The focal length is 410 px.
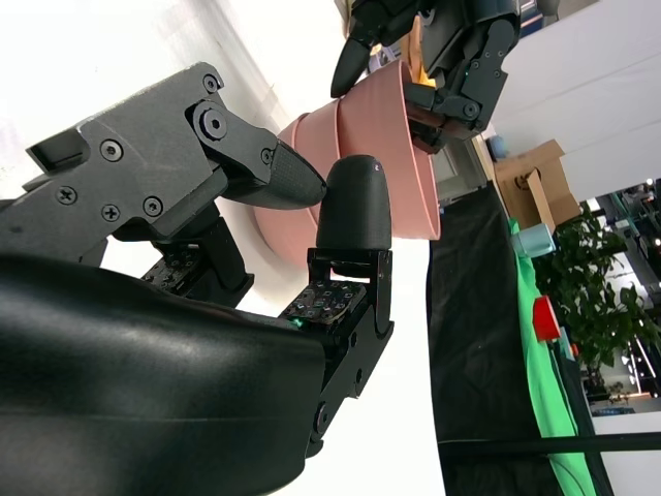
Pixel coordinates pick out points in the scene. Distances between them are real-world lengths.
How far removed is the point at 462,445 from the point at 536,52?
183.9 centimetres

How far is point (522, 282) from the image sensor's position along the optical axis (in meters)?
0.94

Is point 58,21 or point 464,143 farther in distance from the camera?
point 464,143

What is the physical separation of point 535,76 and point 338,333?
2235 millimetres

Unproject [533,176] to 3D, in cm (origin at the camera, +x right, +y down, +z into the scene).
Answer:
(90.7, -33.7, 183.6)

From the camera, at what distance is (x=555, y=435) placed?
2.442 ft

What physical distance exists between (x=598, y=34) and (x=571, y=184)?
28.85 inches

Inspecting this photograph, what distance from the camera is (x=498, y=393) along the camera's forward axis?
800mm

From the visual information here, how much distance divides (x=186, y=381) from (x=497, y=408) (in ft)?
2.80

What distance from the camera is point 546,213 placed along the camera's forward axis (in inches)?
74.68

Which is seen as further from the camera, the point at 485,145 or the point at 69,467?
the point at 485,145

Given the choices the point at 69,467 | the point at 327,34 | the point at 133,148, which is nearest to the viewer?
the point at 69,467

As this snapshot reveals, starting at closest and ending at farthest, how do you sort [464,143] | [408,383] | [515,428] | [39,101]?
[39,101] → [408,383] → [515,428] → [464,143]

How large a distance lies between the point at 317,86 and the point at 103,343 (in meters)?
0.47

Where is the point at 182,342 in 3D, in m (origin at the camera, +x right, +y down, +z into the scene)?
(-0.023, 0.014, 0.062)

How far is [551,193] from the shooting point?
1.99 metres

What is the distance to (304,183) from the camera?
118mm

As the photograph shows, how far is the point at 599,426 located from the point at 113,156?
212.0 cm

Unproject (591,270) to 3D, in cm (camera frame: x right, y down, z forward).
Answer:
(226.4, 17.3, 354.3)

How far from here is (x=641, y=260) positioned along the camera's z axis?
444.2 centimetres

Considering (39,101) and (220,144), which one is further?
(39,101)

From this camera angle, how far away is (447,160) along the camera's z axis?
1.91m

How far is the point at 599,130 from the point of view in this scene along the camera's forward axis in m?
2.03
